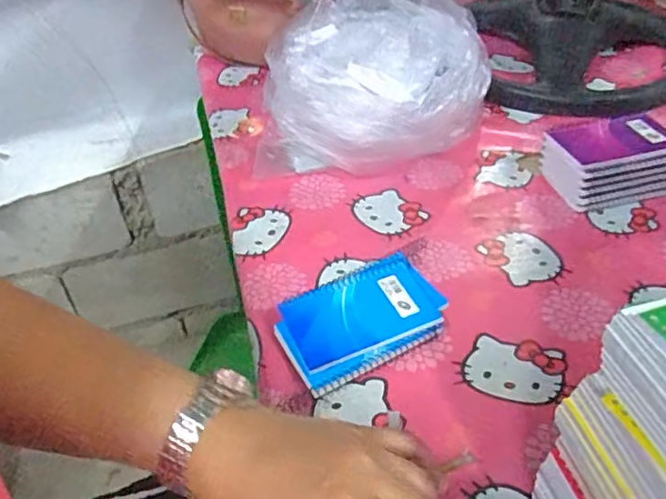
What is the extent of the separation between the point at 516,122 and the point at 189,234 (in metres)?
0.73

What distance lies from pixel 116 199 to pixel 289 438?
995mm

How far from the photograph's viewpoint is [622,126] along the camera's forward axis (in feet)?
2.25

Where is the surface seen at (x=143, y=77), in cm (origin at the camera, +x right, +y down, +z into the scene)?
(-33.4, -30.3, 104.9)

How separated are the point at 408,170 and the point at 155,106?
57.5cm

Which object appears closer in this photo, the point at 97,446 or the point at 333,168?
the point at 97,446

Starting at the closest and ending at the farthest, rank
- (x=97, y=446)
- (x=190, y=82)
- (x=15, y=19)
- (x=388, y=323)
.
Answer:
(x=97, y=446)
(x=388, y=323)
(x=15, y=19)
(x=190, y=82)

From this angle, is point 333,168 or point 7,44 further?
point 7,44

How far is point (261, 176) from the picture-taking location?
2.451ft

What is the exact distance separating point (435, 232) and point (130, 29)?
65.2 cm

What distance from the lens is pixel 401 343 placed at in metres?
0.53

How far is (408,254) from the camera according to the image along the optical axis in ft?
2.04

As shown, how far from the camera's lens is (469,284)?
0.60 m

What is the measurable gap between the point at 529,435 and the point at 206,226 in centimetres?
92.4

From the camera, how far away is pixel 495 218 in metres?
0.67

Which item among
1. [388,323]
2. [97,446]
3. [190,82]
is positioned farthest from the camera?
[190,82]

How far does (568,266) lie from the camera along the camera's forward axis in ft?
1.99

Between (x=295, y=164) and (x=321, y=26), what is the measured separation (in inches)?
7.16

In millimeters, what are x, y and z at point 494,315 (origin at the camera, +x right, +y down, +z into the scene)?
(153, 62, 565)

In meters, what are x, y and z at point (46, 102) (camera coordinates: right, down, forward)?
(-0.498, -0.257, 1.039)

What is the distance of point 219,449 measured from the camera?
11.95 inches

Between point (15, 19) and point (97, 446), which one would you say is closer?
point (97, 446)

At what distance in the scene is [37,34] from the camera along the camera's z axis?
966 millimetres
